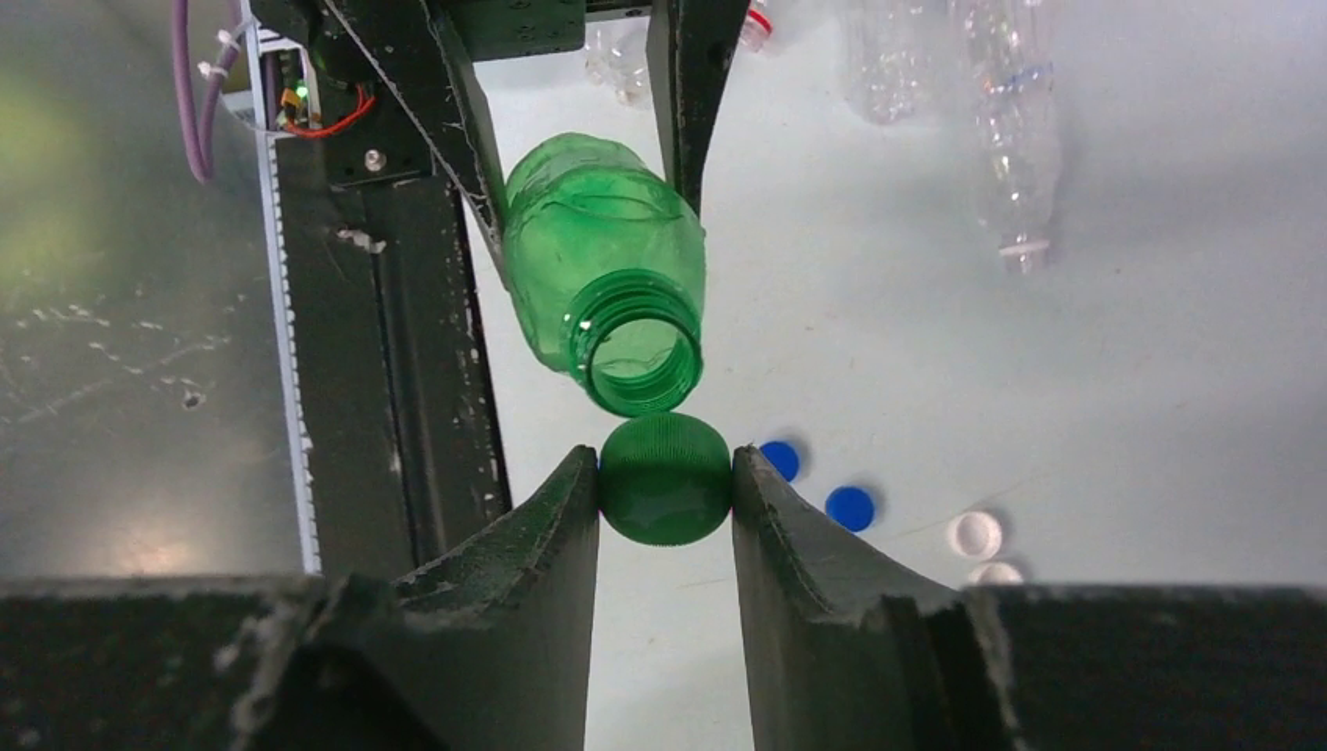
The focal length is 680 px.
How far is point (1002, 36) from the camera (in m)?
0.47
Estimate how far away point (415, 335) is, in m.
0.45
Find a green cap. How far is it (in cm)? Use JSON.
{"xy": [665, 460], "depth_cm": 13.8}
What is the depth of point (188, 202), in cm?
46.3
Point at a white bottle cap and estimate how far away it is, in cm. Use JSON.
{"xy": [974, 532], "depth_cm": 44.4}
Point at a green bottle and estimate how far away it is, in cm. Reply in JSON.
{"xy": [606, 235], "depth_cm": 16.5}
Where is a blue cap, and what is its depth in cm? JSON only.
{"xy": [850, 507], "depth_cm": 44.0}
